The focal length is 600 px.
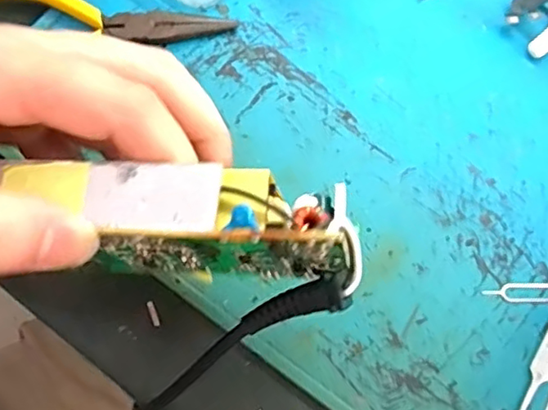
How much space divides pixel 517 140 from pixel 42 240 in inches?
7.91

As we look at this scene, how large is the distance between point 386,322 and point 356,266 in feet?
0.25

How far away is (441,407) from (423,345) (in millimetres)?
24

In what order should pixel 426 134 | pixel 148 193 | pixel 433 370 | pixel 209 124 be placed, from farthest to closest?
pixel 426 134
pixel 433 370
pixel 209 124
pixel 148 193

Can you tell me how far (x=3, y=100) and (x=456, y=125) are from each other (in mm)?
184

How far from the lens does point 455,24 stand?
277mm

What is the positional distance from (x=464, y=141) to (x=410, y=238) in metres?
0.05

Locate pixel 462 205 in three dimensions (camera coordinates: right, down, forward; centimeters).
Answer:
(8.3, 0.0, 25.6)

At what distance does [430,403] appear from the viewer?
0.24 m

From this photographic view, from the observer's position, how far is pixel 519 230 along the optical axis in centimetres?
25.3

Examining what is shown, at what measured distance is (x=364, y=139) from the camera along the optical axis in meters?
0.27

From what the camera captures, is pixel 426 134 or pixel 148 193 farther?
pixel 426 134

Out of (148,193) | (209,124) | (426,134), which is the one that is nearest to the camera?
(148,193)

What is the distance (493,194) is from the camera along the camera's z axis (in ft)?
0.84

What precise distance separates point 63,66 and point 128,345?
4.78 inches

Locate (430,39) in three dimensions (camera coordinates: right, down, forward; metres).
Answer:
(0.075, -0.079, 0.276)

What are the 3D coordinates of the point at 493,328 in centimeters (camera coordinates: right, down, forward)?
(9.1, 5.1, 24.3)

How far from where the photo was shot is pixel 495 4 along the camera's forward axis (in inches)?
10.92

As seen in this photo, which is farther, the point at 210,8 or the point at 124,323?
the point at 210,8

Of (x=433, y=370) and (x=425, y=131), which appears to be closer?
(x=433, y=370)

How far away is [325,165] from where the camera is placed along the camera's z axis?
26.3 cm

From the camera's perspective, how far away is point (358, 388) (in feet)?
0.79

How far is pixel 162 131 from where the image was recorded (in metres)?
0.18
